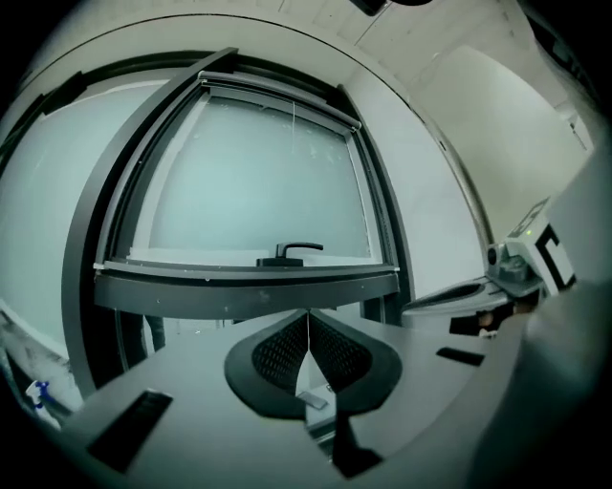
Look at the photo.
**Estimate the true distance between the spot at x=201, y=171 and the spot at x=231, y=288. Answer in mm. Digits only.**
352

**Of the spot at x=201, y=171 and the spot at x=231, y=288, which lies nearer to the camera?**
spot at x=231, y=288

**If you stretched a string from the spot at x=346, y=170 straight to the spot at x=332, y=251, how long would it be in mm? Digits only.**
410

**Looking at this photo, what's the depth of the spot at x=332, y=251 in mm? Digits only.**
471

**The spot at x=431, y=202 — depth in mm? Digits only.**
394

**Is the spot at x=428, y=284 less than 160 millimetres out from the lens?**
no

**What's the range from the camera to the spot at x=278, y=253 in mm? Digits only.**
348

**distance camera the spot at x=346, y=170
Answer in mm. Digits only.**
621

